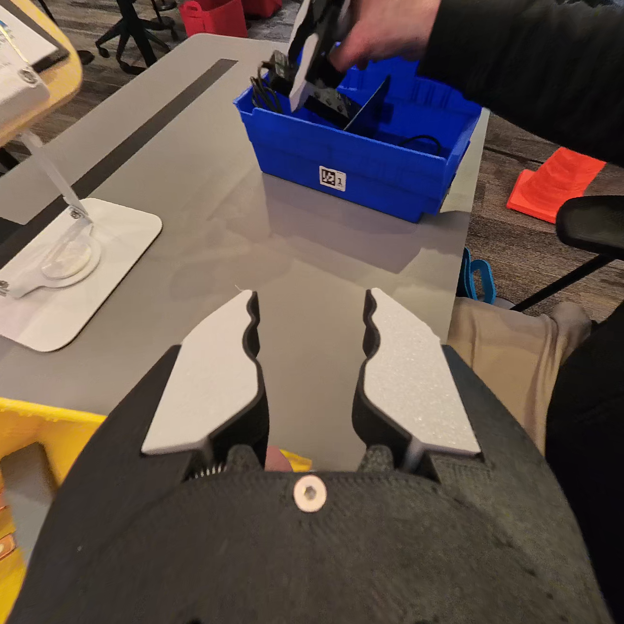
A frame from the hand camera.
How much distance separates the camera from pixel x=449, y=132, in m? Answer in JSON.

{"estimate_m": 0.422}

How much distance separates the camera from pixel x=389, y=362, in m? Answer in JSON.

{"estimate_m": 0.083}

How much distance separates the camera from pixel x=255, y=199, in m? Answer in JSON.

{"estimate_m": 0.407}

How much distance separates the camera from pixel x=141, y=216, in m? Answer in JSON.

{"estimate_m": 0.394}

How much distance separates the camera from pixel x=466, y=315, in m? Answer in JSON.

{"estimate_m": 0.347}

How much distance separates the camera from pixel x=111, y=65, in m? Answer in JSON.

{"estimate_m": 2.169}

